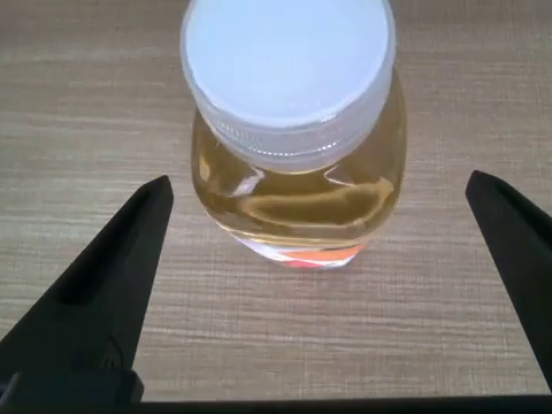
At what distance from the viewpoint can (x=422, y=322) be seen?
21.0 cm

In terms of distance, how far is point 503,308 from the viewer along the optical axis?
20.6 cm

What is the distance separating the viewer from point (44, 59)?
30.1 centimetres

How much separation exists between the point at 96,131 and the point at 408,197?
0.224 m

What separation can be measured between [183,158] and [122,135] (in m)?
0.052

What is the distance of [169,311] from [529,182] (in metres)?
0.235

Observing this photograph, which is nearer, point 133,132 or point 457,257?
point 457,257

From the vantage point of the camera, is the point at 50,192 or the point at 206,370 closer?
the point at 206,370

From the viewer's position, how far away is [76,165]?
26.8cm

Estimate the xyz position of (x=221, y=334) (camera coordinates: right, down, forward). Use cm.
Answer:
(-3.3, 7.5, 22.2)

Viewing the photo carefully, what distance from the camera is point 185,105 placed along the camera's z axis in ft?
0.885

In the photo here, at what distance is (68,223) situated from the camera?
0.256 meters

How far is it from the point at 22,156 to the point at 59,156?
1.17 inches

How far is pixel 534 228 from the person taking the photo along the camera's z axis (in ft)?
0.285

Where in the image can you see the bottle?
(292, 137)

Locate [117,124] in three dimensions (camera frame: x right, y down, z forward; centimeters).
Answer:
(-11.5, -6.0, 27.3)

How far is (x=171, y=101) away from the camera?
272mm
